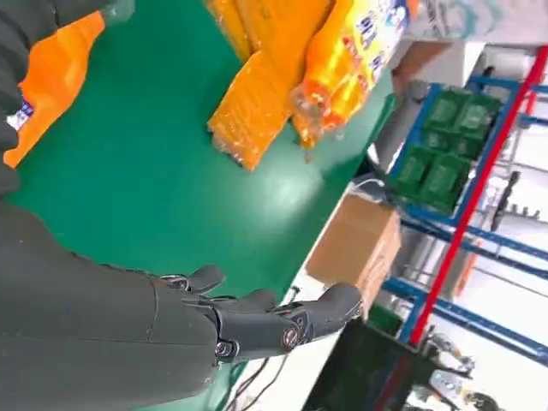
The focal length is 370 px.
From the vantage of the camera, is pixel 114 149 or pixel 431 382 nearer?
pixel 114 149

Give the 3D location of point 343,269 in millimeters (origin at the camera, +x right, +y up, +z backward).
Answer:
(152, -139, -809)

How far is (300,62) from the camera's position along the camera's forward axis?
546 millimetres

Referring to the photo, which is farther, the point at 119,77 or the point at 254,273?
the point at 254,273

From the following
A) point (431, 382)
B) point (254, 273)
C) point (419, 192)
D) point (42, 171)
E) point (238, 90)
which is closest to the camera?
point (42, 171)

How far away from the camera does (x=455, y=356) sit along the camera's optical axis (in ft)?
11.769

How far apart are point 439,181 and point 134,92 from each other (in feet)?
8.033

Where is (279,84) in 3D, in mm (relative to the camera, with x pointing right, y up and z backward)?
(8, 171, -525)

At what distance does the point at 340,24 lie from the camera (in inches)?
20.25

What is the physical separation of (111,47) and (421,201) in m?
2.427

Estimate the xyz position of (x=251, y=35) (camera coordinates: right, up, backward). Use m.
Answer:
(-0.028, 0.209, -0.456)

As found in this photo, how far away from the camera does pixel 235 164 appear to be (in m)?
0.524

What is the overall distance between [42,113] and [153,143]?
14.9 cm

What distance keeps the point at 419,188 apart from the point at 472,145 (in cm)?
49.1

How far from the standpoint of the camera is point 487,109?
8.358 ft

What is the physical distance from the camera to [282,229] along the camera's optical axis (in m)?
0.697

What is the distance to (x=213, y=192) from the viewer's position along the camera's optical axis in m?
0.506

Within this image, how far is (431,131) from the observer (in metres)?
2.690

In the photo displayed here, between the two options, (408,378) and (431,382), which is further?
(431,382)

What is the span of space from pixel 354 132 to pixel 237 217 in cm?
36.9

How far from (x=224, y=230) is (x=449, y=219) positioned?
2179 millimetres

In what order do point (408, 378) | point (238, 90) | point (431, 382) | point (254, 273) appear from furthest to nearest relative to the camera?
point (431, 382) > point (408, 378) > point (254, 273) > point (238, 90)

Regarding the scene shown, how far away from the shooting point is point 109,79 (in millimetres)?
338
